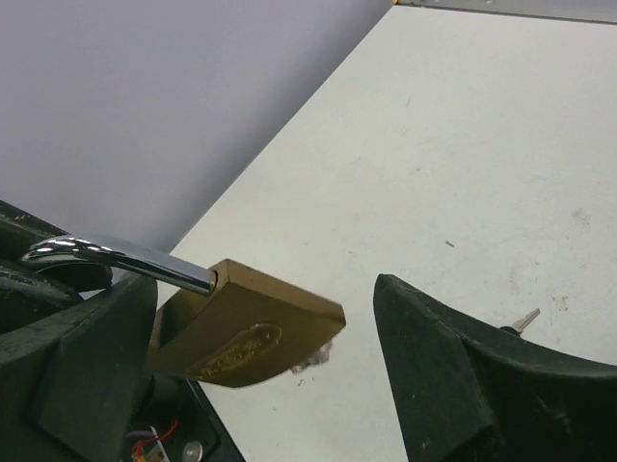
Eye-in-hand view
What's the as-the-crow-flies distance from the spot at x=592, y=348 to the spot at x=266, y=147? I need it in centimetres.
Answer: roughly 55.9 centimetres
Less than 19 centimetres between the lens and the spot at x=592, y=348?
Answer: nope
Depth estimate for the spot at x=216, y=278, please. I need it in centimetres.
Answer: roughly 12.5 centimetres
